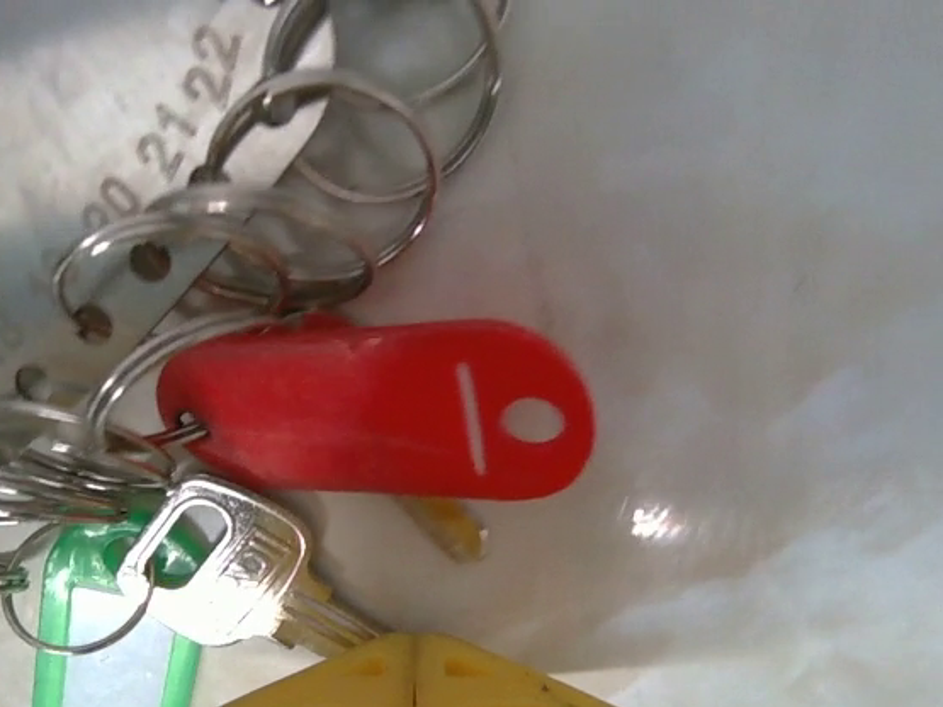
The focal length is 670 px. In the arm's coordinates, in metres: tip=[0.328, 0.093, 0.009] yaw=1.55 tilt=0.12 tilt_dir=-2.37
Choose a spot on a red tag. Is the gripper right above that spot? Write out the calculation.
Red tag: pixel (381, 408)
Going straight down, the gripper lands at: (418, 657)
Error right in the picture ≈ -0.004 m
Error up in the picture ≈ 0.042 m
Picture right, in the arm's axes = (cos(yaw), sin(yaw)) = (cos(1.55), sin(1.55)) = (0.021, 1.000)
Picture up, in the arm's axes = (-sin(yaw), cos(yaw)) = (-1.000, 0.021)
Move = error right × picture right + error up × picture up = -0.004 × (0.021, 1.000) + 0.042 × (-1.000, 0.021) = (-0.042, -0.003) m
Goal = tip + move = (0.328, 0.093) + (-0.042, -0.003) = (0.286, 0.090) m
Distance to move = √((-0.042)² + (-0.003)²) = 0.042 m
Lined up (within 0.02 m)? 0.042 ≥ 0.02, so no
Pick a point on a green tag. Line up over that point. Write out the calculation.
Green tag: pixel (109, 663)
Going straight down, the gripper lands at: (418, 657)
Error right in the picture ≈ -0.046 m
Error up in the picture ≈ -0.003 m
Picture right, in the arm's axes = (cos(yaw), sin(yaw)) = (cos(1.55), sin(1.55)) = (0.021, 1.000)
Picture up, in the arm's axes = (-sin(yaw), cos(yaw)) = (-1.000, 0.021)
Move = error right × picture right + error up × picture up = -0.046 × (0.021, 1.000) + (-0.003) × (-1.000, 0.021) = (0.002, -0.046) m
Goal = tip + move = (0.328, 0.093) + (0.002, -0.046) = (0.330, 0.047) m
Distance to move = √(0.002² + (-0.046)²) = 0.046 m
Lined up before the move (within 0.02 m)? 0.046 ≥ 0.02, so no
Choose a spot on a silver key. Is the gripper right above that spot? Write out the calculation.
Silver key: pixel (218, 561)
Going straight down, the gripper lands at: (418, 657)
Error right in the picture ≈ -0.026 m
Error up in the picture ≈ 0.017 m
Picture right, in the arm's axes = (cos(yaw), sin(yaw)) = (cos(1.55), sin(1.55)) = (0.021, 1.000)
Picture up, in the arm's axes = (-sin(yaw), cos(yaw)) = (-1.000, 0.021)
Move = error right × picture right + error up × picture up = -0.026 × (0.021, 1.000) + 0.017 × (-1.000, 0.021) = (-0.018, -0.026) m
Goal = tip + move = (0.328, 0.093) + (-0.018, -0.026) = (0.310, 0.067) m
Distance to move = √((-0.018)² + (-0.026)²) = 0.032 m
Lined up (within 0.02 m)? 0.032 ≥ 0.02, so no
